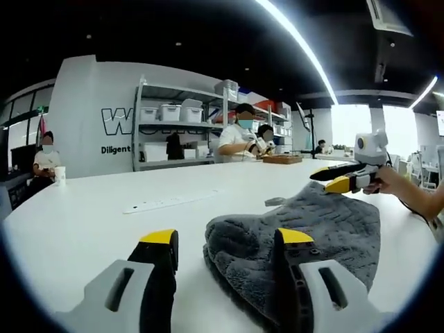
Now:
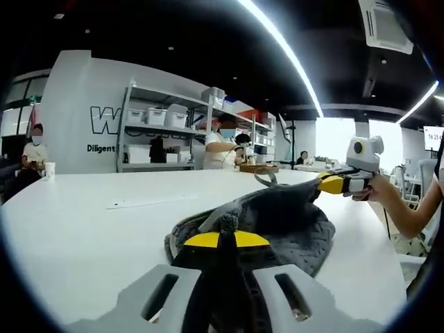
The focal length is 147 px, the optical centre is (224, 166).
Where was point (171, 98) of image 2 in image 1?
[184, 93]
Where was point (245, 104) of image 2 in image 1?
[259, 95]
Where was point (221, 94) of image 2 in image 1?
[235, 86]
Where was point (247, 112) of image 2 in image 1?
[262, 103]
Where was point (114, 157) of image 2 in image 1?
[130, 156]
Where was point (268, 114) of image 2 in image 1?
[283, 103]
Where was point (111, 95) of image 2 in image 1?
[121, 96]
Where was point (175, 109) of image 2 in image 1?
[190, 104]
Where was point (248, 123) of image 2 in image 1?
[264, 114]
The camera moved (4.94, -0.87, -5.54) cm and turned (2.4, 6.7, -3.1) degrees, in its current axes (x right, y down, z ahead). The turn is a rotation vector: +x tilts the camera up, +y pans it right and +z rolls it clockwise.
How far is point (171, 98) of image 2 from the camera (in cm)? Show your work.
Match in image 1: (184, 93)
Lens distortion: too large to triangulate
Depth ≈ 224.3 cm
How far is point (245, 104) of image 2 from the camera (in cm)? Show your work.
Match in image 1: (259, 95)
Lens distortion: too large to triangulate
Depth ≈ 446.6 cm
